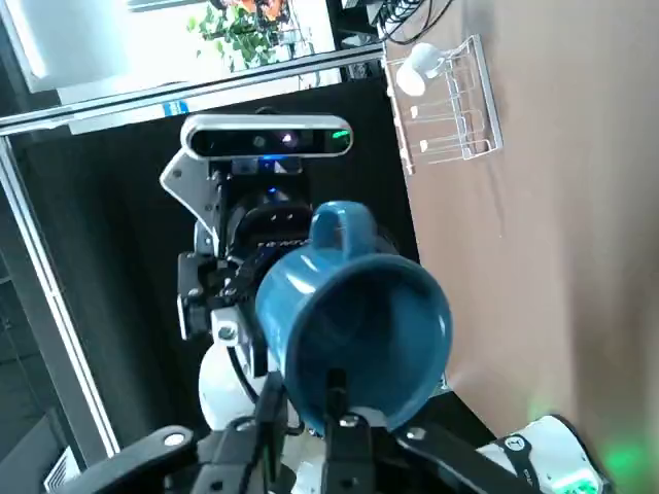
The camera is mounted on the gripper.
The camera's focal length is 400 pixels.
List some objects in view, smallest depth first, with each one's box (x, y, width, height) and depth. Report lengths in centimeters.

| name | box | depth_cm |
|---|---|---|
| white mug | [396, 43, 52, 54] | 75.8 |
| white wire rack | [385, 35, 117, 140] | 88.7 |

